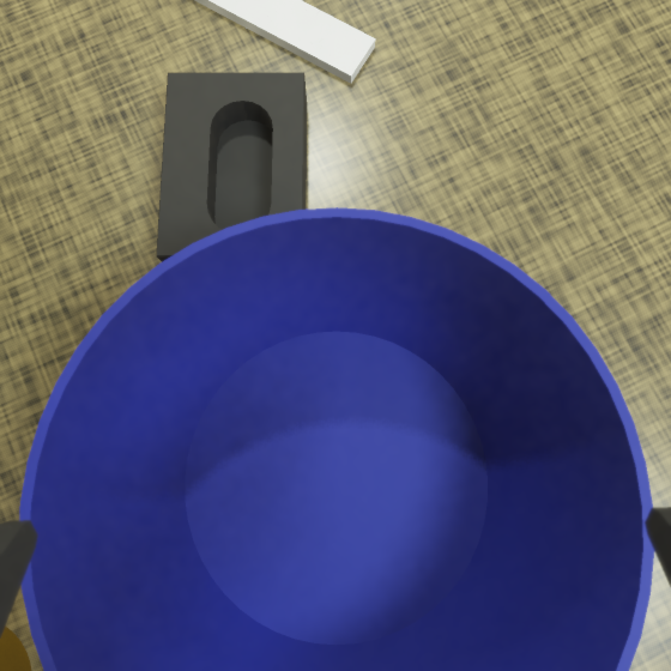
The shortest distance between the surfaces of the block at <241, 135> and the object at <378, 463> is 0.017 m.
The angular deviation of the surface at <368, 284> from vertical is 16 deg.
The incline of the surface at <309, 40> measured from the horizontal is 0 deg.
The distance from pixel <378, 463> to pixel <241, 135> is 0.172 m.
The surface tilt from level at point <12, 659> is 82 deg.
